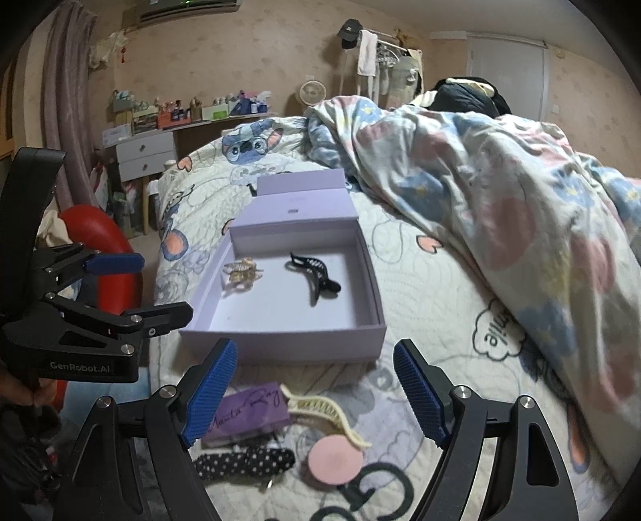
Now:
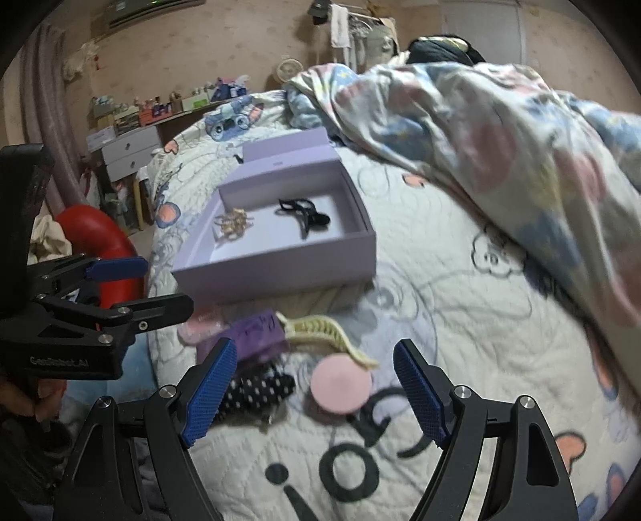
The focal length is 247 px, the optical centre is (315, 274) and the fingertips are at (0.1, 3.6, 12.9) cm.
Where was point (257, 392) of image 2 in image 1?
[261, 464]
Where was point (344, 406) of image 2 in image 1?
[336, 479]
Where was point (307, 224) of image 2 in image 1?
[317, 287]
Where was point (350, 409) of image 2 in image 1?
[341, 482]
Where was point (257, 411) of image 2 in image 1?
[258, 477]
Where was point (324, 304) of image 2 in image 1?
[326, 381]
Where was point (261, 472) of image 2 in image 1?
out of view
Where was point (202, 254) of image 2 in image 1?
[209, 304]
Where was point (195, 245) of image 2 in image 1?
[203, 298]
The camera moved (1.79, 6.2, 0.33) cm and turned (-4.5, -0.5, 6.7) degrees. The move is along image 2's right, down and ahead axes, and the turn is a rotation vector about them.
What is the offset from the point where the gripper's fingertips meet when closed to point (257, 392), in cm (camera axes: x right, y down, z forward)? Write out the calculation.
Match in image 1: (261, 464)
Lens distortion: too large to triangulate
Depth by eye: about 16.7 cm
Right of the camera: about -4.4 cm
Down from the camera: about 8.9 cm
From the fingertips = (right, down, depth) - fingertips = (-4.4, 8.9, 16.7) - (0.1, 3.6, 12.9) = (-4.5, 5.3, 3.8) cm
If I closed now, would that point be between the fingertips? no
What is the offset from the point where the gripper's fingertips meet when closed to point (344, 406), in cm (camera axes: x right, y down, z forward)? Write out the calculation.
Match in image 1: (336, 479)
Lens distortion: too large to triangulate
Depth by eye: about 17.1 cm
Right of the camera: about 2.2 cm
Down from the camera: about 10.3 cm
From the fingertips = (right, down, depth) - fingertips = (2.2, 10.3, 17.1) - (0.1, 3.6, 12.9) = (2.1, 6.7, 4.2) cm
If I closed now, would that point be between the fingertips? no
